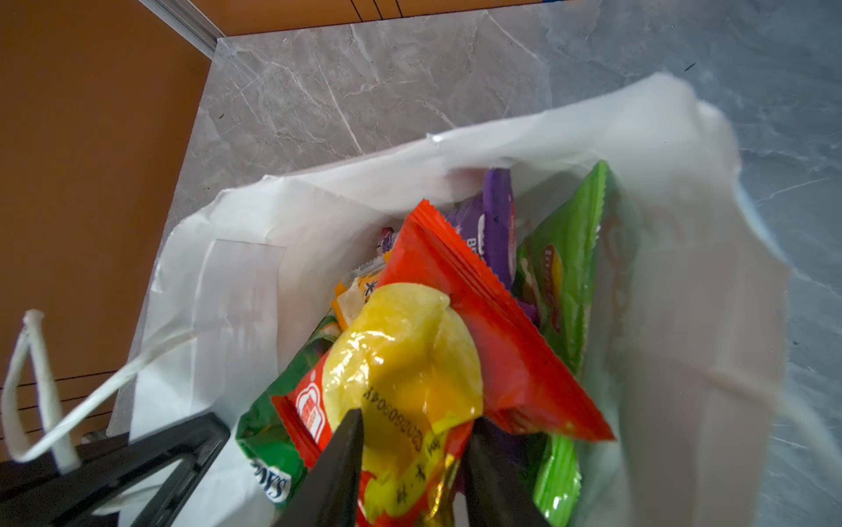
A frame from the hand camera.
Down or up — which way should the gripper shift in the frame to retreat from the small purple packet at (480, 218)? Down
To come in line with the gripper, should the tall green packet at (554, 279) be moved right or left in this photo? Left
Would you say the small purple packet at (480, 218) sits to the left of the claw? No
